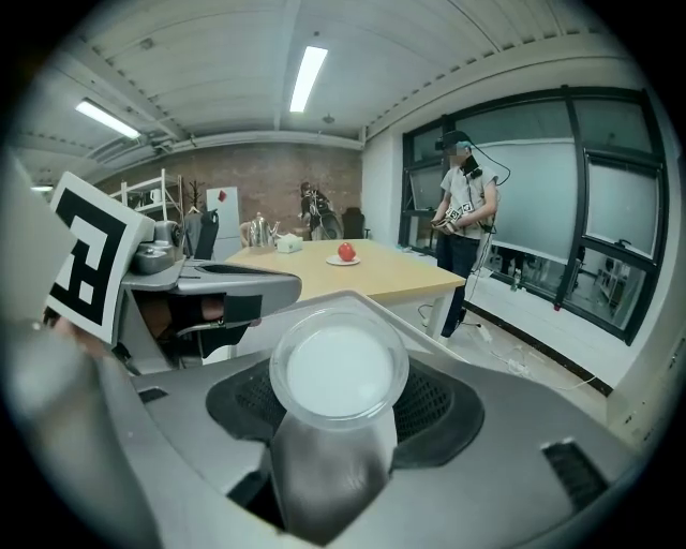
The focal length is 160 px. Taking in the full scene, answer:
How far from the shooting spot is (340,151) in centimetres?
304.5

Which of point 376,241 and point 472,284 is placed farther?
point 376,241

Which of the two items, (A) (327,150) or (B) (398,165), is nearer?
(B) (398,165)

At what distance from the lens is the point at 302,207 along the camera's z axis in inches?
123.69

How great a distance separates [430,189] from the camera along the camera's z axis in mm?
2258

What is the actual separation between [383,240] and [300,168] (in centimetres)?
219.3

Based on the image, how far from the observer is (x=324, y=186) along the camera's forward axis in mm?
3188

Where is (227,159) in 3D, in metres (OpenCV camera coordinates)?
(-2.186, -2.092, 2.332)

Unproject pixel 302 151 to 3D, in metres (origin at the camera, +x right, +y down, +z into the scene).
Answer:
(-0.810, -2.368, 2.791)

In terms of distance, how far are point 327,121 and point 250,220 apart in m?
2.248

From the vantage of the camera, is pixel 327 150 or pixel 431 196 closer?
pixel 431 196

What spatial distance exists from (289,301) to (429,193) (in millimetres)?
2883

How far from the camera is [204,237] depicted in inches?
53.28

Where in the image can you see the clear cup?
(337, 369)

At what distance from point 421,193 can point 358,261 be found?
8.159 feet

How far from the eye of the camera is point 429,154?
2.107 metres

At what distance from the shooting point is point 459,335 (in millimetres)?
1229

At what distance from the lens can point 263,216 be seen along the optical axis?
116.25 inches
